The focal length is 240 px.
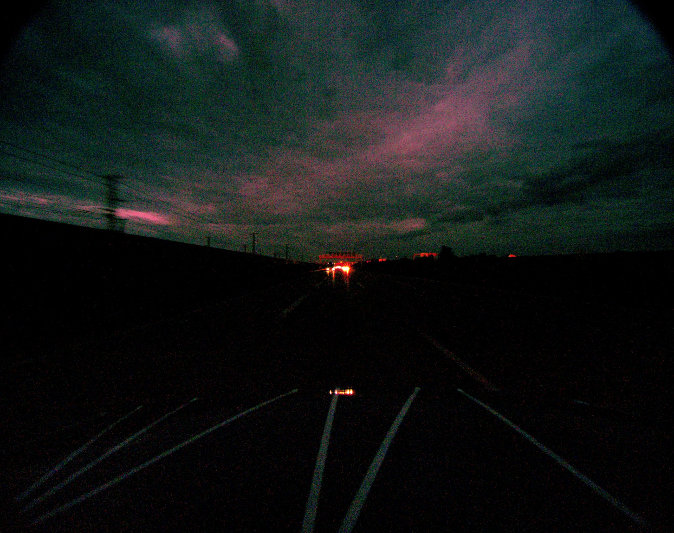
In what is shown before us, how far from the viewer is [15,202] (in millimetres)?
25825

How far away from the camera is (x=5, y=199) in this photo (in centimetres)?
2266

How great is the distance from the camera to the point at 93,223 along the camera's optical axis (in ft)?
104

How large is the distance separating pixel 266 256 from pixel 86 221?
133 ft

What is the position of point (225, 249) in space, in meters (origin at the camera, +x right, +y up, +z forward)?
(-21.21, 3.71, 44.39)

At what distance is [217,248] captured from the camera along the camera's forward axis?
41724 millimetres

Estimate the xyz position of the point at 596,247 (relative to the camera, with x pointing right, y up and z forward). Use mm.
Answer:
(37044, 3047, 33951)

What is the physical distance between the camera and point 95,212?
31.5 m

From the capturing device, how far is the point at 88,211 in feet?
95.2

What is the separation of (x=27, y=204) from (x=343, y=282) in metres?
36.9

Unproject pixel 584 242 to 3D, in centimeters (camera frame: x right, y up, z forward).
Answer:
(3604, 391, 3463)

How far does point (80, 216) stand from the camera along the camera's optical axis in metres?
31.6

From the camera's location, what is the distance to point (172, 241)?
30.3 metres

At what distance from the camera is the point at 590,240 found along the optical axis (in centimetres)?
3413
